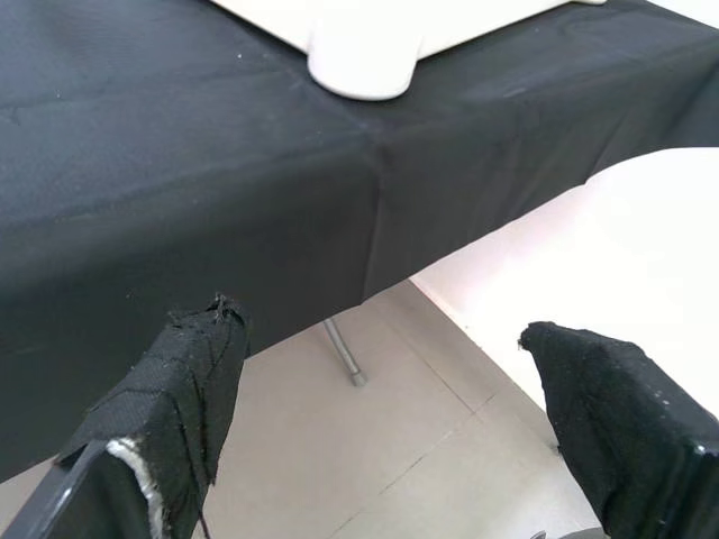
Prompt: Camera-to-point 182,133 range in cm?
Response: 22.3

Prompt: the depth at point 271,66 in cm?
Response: 27.5

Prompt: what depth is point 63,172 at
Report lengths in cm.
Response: 19.5

